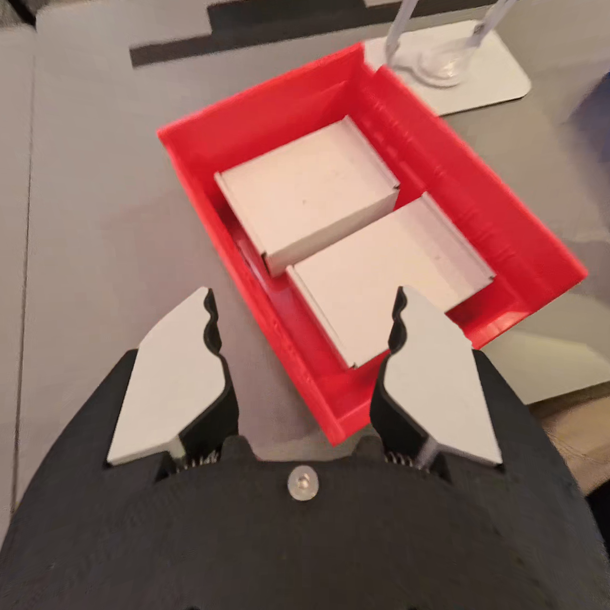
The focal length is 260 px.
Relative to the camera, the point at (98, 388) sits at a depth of 7.2 cm.
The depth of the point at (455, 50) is 37.8 cm.
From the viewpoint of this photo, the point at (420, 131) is 23.4 cm away.
